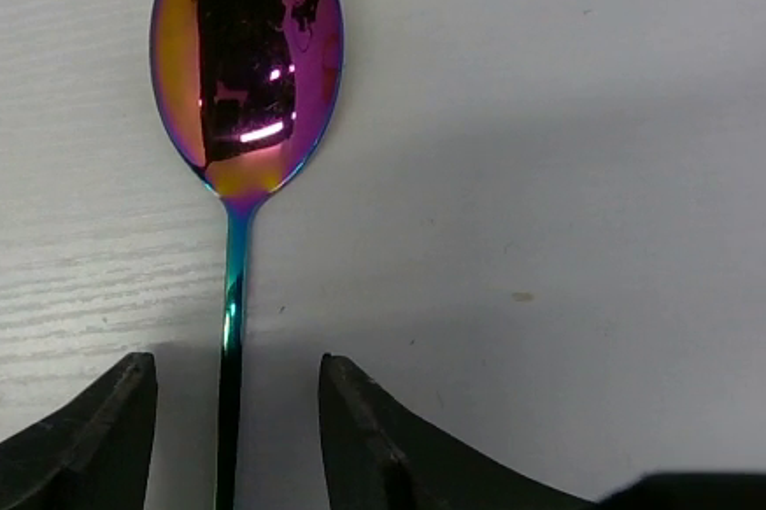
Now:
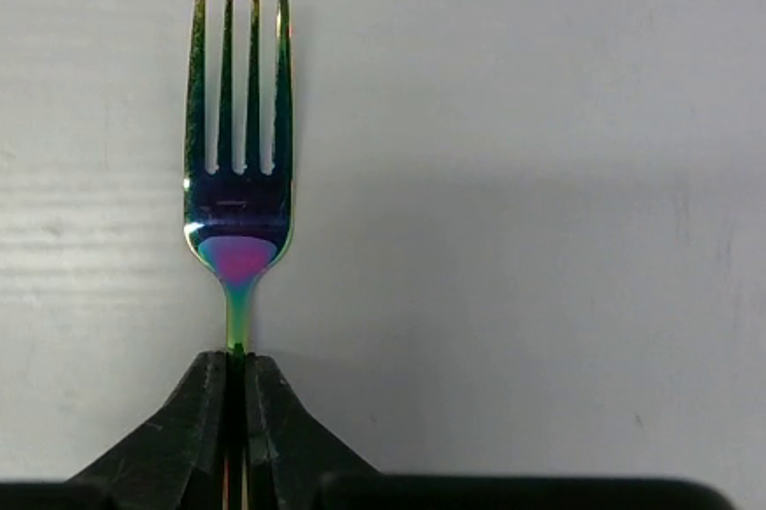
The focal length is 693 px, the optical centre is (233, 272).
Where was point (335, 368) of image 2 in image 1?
out of view
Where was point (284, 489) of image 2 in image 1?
on the gripper
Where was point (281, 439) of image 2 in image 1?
on the gripper
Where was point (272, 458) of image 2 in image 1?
on the gripper
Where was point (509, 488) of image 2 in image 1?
on the gripper
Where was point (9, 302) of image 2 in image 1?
out of view
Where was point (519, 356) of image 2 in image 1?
out of view
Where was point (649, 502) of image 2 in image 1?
on the gripper
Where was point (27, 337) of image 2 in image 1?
out of view
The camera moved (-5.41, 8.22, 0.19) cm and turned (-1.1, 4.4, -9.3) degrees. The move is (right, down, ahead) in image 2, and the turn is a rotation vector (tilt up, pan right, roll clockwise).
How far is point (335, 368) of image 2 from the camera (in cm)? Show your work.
Same point in image 1: out of view, so can't triangulate
Estimated depth ≈ 15.2 cm
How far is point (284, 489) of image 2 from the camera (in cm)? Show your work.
Same point in image 1: it moves with the camera, so can't triangulate
Estimated depth ≈ 7.5 cm
